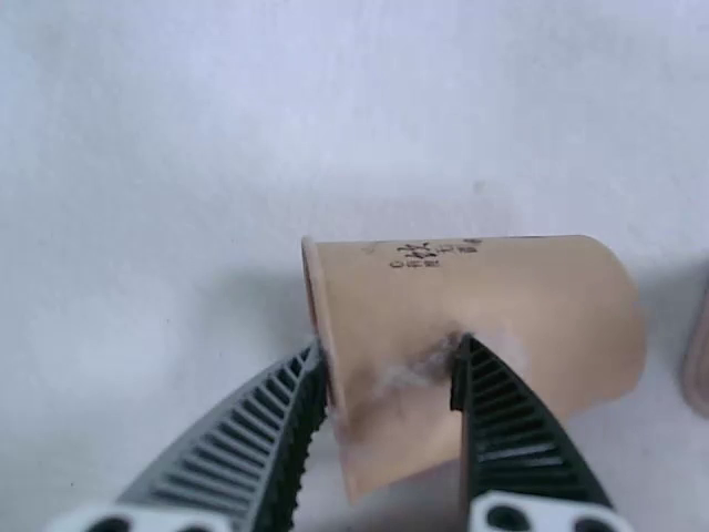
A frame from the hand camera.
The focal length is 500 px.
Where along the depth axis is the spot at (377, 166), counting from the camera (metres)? approximately 0.173 metres
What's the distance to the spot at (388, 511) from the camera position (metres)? approximately 0.170 metres
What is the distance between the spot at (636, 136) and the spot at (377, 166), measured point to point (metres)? approximately 0.090 metres
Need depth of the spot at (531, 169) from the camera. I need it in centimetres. approximately 17.3 centimetres
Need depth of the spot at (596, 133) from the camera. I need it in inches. approximately 6.8 inches
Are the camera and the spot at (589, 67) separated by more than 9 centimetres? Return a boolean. true
